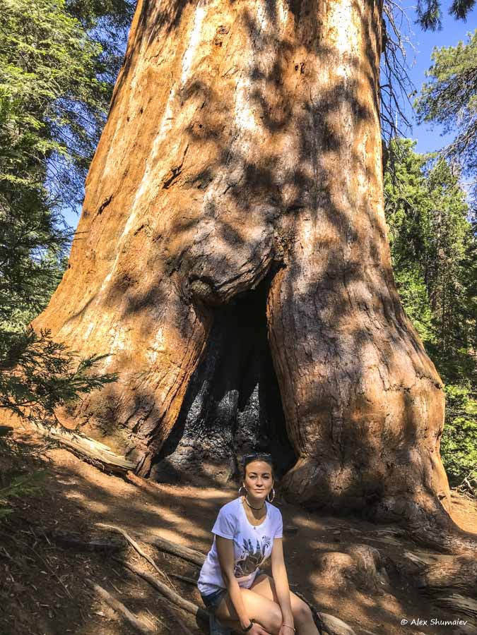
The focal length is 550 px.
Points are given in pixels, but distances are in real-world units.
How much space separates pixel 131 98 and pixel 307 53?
2327mm

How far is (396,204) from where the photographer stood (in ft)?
40.0

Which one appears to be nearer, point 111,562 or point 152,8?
point 111,562

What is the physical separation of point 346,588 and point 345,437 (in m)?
1.69

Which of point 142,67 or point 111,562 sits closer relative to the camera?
point 111,562

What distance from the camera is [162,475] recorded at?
221 inches

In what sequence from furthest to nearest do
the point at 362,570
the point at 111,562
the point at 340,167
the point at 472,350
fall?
the point at 472,350
the point at 340,167
the point at 362,570
the point at 111,562

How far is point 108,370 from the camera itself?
16.9ft

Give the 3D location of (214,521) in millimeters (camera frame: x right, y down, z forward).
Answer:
(-208, 1767, 4723)

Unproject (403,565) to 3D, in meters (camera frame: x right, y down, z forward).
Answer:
(1.30, 1.96, 4.30)

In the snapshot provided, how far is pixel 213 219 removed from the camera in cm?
579

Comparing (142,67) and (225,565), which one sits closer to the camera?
(225,565)

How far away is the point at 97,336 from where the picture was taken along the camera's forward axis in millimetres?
5301

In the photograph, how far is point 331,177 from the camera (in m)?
6.41

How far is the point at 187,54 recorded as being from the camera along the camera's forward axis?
652 centimetres

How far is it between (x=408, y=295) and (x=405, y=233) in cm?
175

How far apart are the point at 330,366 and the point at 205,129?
9.84 ft

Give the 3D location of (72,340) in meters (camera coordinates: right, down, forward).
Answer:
(-1.62, 0.22, 5.31)

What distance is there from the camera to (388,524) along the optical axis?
512 cm

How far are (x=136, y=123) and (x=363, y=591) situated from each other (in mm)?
5732

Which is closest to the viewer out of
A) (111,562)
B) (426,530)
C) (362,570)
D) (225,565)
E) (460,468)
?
(225,565)

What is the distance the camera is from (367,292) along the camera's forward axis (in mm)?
6020

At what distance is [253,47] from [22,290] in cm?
496
